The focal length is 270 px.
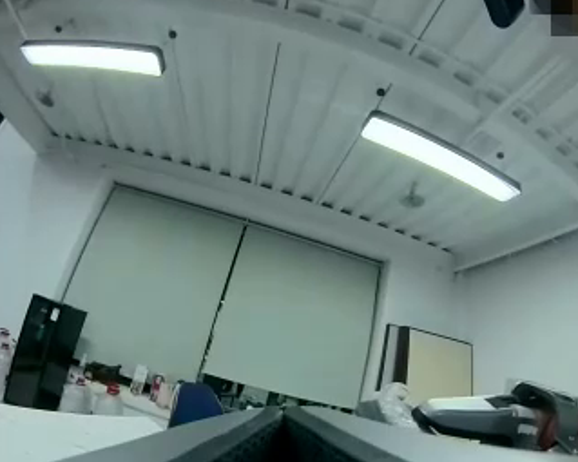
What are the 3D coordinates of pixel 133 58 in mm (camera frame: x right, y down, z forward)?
(-982, -1150, 1524)

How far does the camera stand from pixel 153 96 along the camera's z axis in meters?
2.327

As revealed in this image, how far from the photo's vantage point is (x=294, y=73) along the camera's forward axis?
1.876 m

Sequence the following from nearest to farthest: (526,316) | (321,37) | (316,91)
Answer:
1. (321,37)
2. (316,91)
3. (526,316)

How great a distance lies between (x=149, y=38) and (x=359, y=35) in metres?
1.488

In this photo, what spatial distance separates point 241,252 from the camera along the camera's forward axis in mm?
3334

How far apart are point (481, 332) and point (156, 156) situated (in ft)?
15.006

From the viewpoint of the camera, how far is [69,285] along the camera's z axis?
2725 millimetres

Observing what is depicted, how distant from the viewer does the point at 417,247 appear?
11.518ft

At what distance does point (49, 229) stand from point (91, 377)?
1.892 m

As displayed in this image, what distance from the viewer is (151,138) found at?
2914mm

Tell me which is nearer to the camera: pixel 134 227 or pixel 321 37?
pixel 321 37

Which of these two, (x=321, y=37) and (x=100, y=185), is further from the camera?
(x=100, y=185)

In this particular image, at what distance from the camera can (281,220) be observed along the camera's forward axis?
330.3 centimetres

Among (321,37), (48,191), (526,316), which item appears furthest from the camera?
(48,191)

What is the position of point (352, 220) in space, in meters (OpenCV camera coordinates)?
(0.799, -0.146, 3.438)

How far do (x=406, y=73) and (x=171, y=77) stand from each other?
5.898ft

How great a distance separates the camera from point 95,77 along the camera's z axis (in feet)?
7.040

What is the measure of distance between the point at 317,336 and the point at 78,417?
8.891ft

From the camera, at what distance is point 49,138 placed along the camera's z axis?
10.097 ft

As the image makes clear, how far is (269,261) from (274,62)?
2199 mm

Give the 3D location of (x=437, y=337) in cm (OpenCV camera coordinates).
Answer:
(174.7, 119.5, 280.3)

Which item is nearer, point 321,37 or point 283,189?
point 321,37
